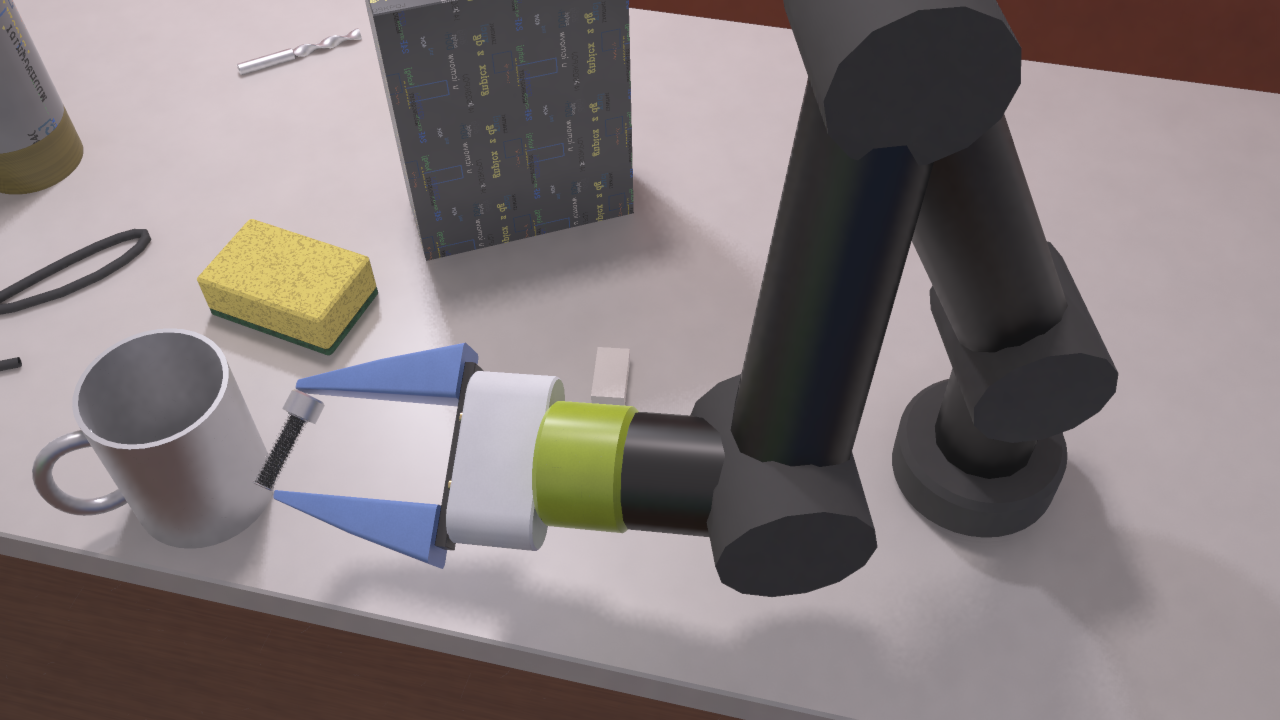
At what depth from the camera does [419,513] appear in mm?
590

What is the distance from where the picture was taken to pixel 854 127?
45.7 centimetres

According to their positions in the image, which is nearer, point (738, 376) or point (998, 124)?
point (998, 124)

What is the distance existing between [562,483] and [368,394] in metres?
0.125

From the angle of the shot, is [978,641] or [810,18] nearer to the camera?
[810,18]

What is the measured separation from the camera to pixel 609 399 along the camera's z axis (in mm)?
766

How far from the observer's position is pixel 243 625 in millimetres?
1549

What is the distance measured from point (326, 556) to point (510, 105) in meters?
0.302

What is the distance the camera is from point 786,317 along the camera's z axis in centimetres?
51.0

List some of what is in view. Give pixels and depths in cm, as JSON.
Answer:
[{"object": "mug", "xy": [176, 471], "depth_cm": 65.4}, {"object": "sponge", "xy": [289, 286], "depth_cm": 79.3}]

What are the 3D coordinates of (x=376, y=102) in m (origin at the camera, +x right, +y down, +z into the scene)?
(-0.209, -0.205, 0.965)

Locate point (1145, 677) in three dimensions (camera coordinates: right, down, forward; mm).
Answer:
(273, 171, 656)

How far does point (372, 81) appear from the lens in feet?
3.220

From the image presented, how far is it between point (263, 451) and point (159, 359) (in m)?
0.079

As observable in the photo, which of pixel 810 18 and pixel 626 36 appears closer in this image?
pixel 810 18

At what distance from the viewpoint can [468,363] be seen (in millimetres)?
613

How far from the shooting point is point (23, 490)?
74.0 cm

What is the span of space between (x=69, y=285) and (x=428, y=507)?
0.400m
